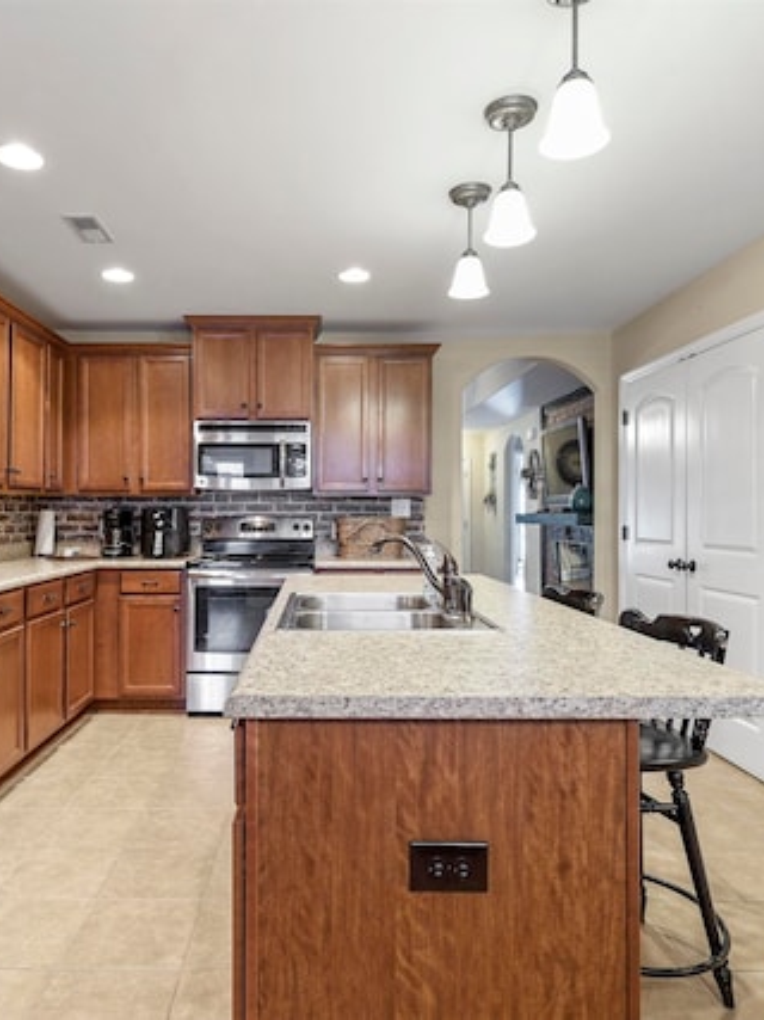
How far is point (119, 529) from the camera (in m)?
4.49
